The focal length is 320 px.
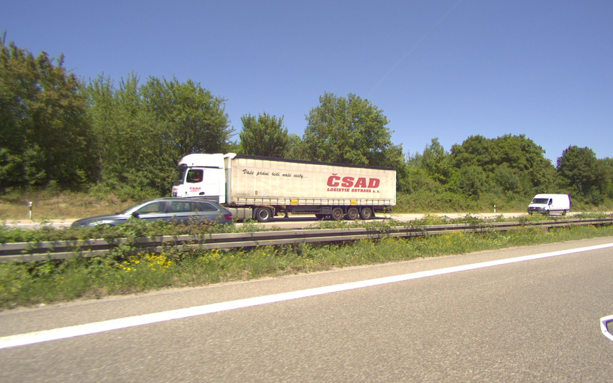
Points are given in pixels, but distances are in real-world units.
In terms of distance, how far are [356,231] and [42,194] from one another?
2477cm

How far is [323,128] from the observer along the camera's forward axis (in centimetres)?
4002

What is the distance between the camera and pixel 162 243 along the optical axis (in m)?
6.06

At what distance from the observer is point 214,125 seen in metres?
28.0

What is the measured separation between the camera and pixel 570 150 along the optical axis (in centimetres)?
7136

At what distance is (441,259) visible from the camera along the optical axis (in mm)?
7812

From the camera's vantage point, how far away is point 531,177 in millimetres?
60644

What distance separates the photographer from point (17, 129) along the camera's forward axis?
22.8 meters

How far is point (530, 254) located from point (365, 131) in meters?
33.4

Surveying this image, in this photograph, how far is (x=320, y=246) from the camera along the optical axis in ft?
26.6

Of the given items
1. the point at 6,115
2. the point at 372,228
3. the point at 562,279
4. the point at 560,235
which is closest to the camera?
the point at 562,279

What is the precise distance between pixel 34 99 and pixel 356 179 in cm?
2361

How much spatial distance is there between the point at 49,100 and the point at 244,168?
600 inches

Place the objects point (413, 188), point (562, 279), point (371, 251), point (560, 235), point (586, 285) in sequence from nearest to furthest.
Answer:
point (586, 285), point (562, 279), point (371, 251), point (560, 235), point (413, 188)

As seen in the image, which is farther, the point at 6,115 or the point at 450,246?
the point at 6,115

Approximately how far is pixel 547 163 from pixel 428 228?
72865 mm

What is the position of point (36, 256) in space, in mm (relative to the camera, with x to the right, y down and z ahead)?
(-4319, 992, 5077)

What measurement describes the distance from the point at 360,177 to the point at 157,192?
56.4 ft

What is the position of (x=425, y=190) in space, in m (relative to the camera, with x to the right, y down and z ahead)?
(17.03, -0.12, 45.17)

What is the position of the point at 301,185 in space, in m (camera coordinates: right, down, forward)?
(-0.35, -0.37, 21.16)

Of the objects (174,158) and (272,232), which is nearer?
(272,232)

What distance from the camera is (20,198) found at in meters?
22.0

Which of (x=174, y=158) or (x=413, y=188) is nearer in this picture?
(x=174, y=158)
